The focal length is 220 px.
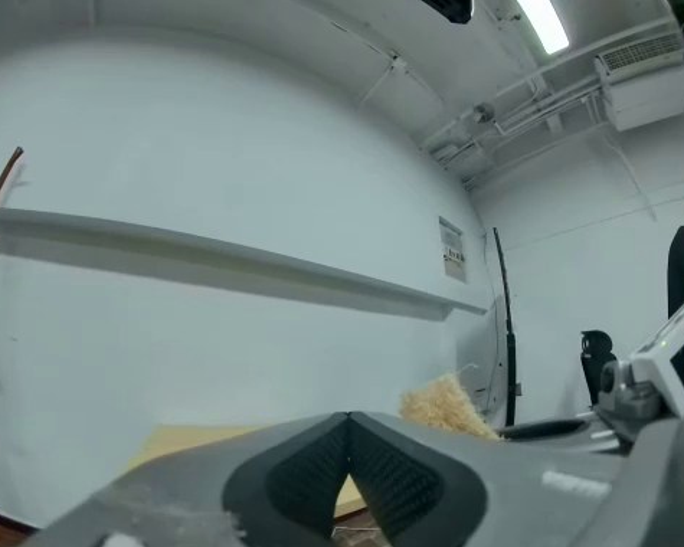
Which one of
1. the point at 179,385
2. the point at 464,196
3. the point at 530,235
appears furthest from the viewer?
the point at 464,196

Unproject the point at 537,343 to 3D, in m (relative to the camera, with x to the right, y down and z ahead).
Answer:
(1.759, 0.572, 1.489)

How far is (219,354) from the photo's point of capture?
0.786 m

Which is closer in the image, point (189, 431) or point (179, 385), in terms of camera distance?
point (189, 431)

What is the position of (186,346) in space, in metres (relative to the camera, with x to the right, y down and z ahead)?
(-0.624, 0.277, 0.724)

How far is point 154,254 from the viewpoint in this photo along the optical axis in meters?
0.743

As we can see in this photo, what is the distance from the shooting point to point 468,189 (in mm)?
2327

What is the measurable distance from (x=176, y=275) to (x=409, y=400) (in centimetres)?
97.8

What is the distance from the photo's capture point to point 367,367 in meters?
1.165

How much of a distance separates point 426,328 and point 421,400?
1.559 metres

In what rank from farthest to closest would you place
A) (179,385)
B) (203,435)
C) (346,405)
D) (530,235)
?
(530,235) → (346,405) → (179,385) → (203,435)

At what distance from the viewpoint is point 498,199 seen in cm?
206.1

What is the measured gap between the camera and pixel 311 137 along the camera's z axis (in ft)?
3.803

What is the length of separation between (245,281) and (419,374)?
1.286 meters

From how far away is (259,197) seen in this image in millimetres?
903

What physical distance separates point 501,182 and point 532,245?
32.01 inches

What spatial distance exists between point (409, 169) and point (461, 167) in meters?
0.930

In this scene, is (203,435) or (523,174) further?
(523,174)

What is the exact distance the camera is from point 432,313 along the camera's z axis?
1629 millimetres

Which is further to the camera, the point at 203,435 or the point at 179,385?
the point at 179,385

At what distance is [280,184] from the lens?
97.4cm

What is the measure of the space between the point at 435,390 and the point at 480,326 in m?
2.201

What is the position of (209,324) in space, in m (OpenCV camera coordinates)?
(-0.551, 0.202, 0.799)
